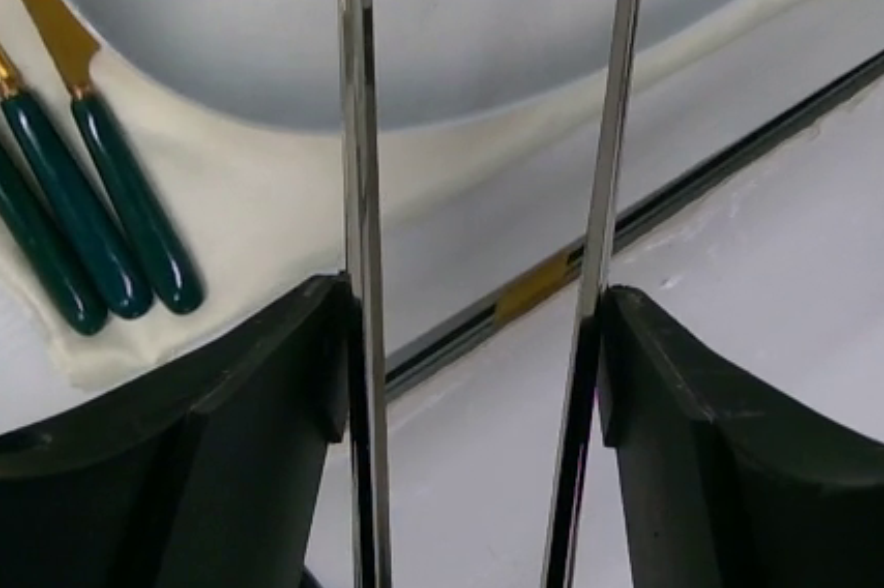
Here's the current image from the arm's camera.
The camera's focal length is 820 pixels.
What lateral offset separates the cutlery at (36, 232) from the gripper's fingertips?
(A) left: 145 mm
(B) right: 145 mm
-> (A) left: 145 mm
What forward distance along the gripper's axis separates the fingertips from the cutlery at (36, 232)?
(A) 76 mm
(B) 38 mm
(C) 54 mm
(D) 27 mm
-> (A) 76 mm
